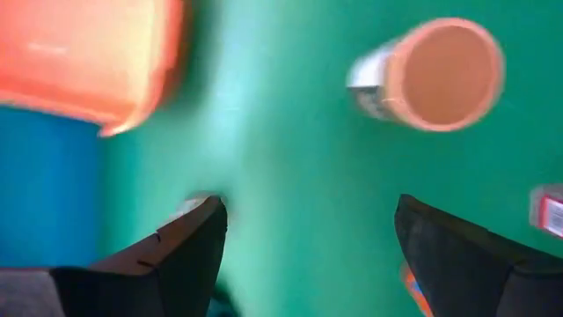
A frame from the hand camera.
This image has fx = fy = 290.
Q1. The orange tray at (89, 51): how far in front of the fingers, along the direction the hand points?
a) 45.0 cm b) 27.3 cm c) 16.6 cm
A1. c)

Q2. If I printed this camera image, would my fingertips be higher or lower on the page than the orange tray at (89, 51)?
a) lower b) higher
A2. a)

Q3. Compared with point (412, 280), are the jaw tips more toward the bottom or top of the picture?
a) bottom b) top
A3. b)

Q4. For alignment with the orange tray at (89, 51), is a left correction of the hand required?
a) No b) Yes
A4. b)

